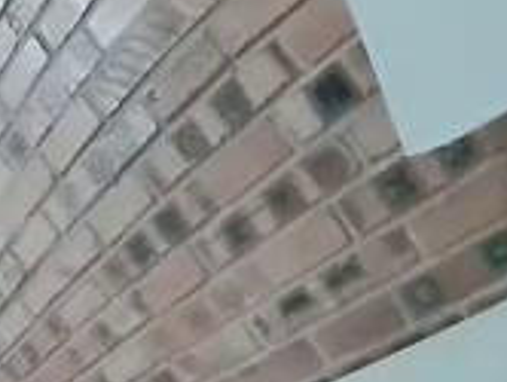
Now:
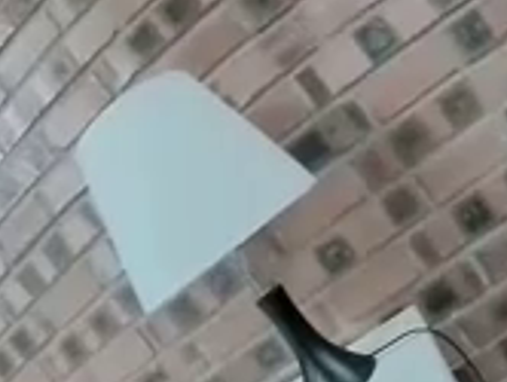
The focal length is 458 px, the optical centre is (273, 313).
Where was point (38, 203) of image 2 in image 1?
[208, 41]
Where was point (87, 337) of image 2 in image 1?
[258, 217]
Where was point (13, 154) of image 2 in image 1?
out of view
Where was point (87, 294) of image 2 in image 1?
[265, 160]
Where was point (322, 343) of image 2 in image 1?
out of view
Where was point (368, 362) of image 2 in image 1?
out of view
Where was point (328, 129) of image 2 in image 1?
out of view
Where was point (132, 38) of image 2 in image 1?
out of view
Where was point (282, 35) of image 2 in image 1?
out of view
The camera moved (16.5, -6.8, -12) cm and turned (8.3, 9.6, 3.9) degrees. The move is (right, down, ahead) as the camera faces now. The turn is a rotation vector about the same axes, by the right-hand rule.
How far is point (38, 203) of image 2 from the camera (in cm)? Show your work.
Same point in image 1: (208, 41)
Lens distortion: too large to triangulate
Depth ≈ 60.2 cm
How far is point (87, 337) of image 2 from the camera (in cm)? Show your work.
Same point in image 1: (258, 217)
Lens distortion: too large to triangulate
Depth ≈ 65.5 cm
